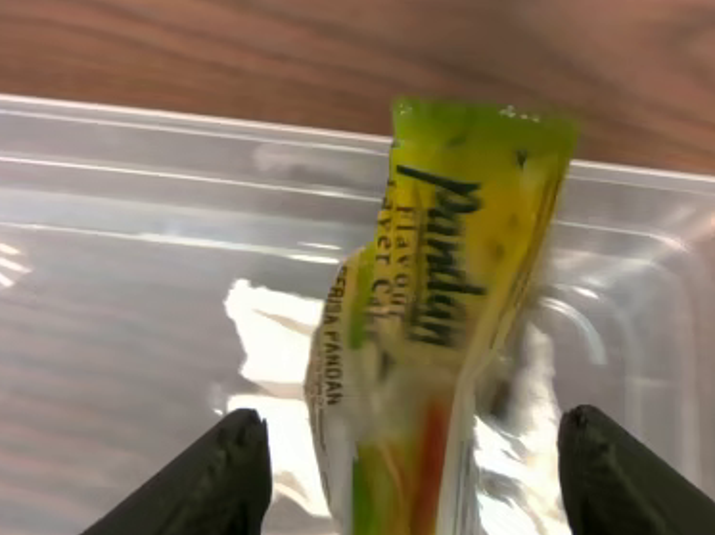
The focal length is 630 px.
Would lifting the tub at (23, 257) straight up in the picture leave it on the right side of the image?
Answer:
no
The tub at (23, 257) would end up on which side, left or right, if the picture were turned through 360°?
Answer:
left
